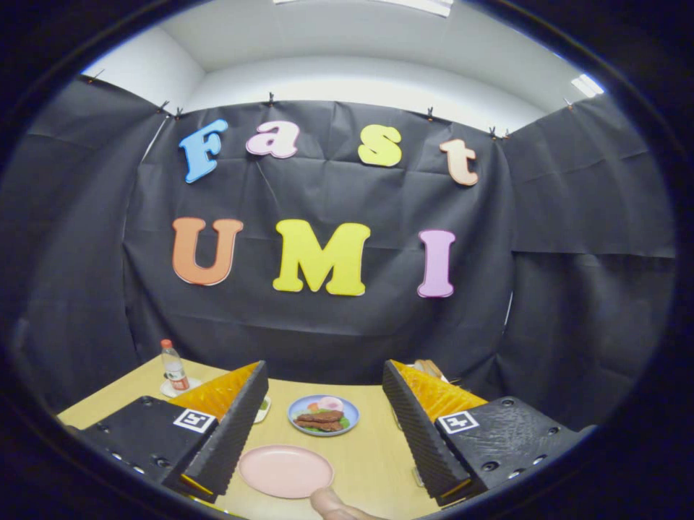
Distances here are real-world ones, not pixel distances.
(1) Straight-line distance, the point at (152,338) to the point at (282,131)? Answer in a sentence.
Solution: Going straight from the point at (152,338) to the point at (282,131) covers 1265 millimetres.
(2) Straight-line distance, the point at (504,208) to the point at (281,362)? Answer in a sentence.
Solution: Going straight from the point at (504,208) to the point at (281,362) covers 1270 millimetres.
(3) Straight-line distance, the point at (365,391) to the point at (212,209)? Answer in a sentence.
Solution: Going straight from the point at (365,391) to the point at (212,209) covers 1004 millimetres.
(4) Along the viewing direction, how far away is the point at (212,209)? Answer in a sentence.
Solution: Looking through the camera, the point at (212,209) is about 827 millimetres away.
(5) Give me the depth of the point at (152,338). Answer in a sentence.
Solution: Seen from the camera, the point at (152,338) lies at a depth of 729 millimetres.
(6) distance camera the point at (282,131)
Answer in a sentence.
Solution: The point at (282,131) appears at a camera distance of 889 millimetres.
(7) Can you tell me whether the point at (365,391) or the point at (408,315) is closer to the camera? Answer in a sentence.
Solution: Comparing the point at (365,391) with the point at (408,315), the nearer to the camera is the point at (365,391).
